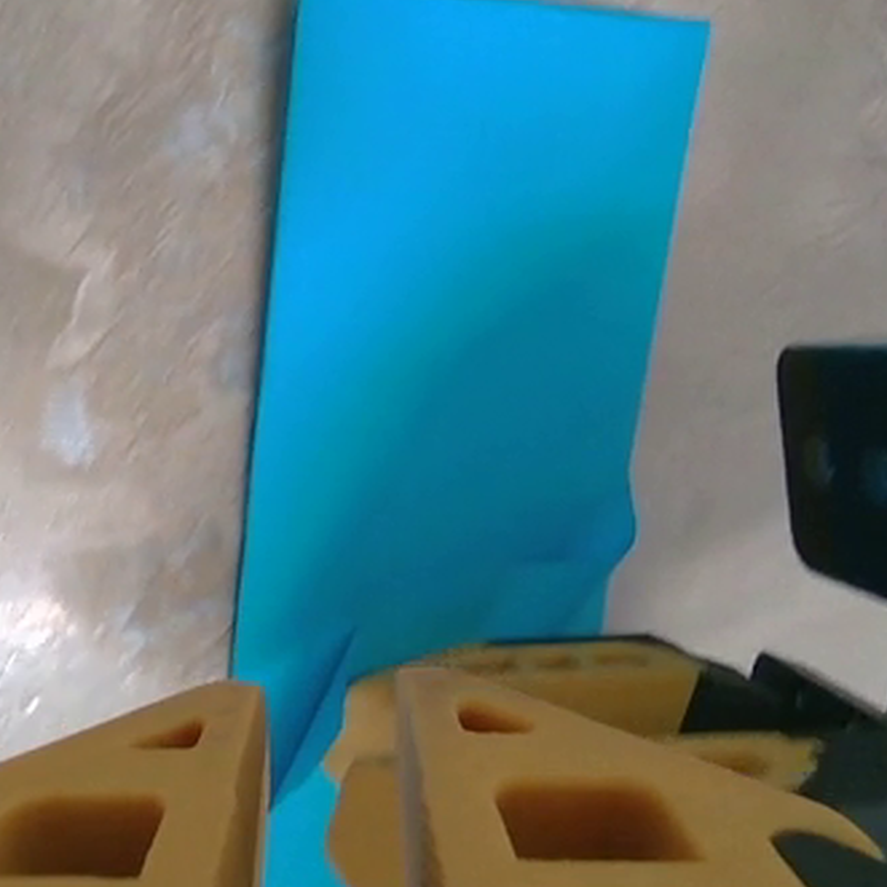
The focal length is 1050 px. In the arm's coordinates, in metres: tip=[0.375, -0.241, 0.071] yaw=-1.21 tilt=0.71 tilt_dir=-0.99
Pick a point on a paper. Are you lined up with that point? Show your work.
Paper: pixel (481, 148)
Where the gripper would land if it went straight down: (54, 507)
Error right in the picture ≈ 0.071 m
Error up in the picture ≈ 0.039 m
Picture right, in the arm's axes = (cos(yaw), sin(yaw)) = (cos(-1.21), sin(-1.21)) = (0.353, -0.936)
Picture up, in the arm's axes = (-sin(yaw), cos(yaw)) = (0.936, 0.353)
Move = error right × picture right + error up × picture up = 0.071 × (0.353, -0.936) + 0.039 × (0.936, 0.353) = (0.062, -0.053) m
New position = tip + move = (0.375, -0.241) + (0.062, -0.053) = (0.437, -0.294) m
Distance to move = √(0.062² + (-0.053)²) = 0.082 m
Lined up (within 0.02 m)? 0.082 ≥ 0.02, so no
